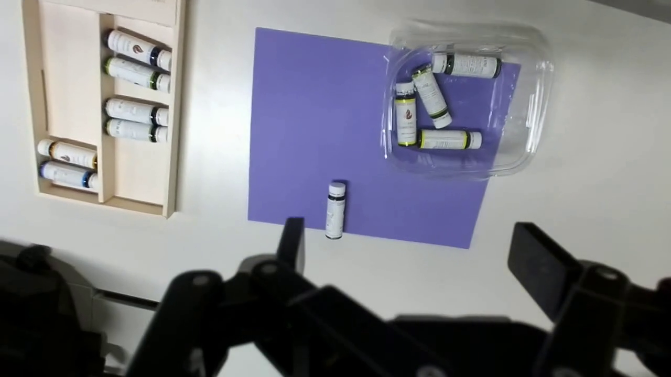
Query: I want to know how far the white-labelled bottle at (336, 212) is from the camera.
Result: About 53.2 centimetres from the camera.
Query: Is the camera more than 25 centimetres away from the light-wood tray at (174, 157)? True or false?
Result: True
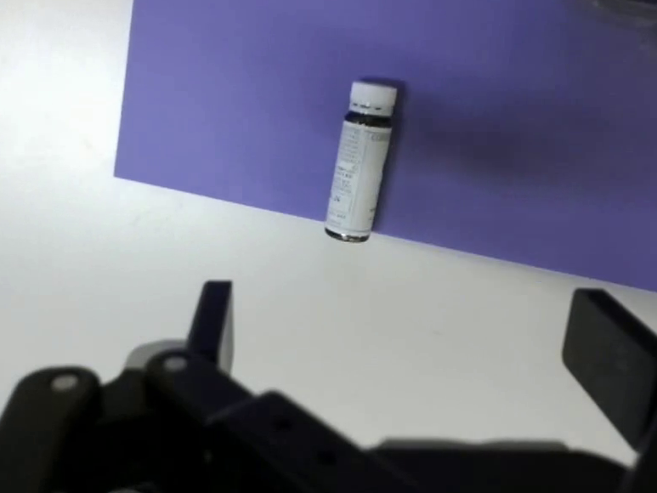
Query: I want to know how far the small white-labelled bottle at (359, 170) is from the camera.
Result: About 31.3 centimetres from the camera.
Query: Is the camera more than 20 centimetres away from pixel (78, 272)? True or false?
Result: True
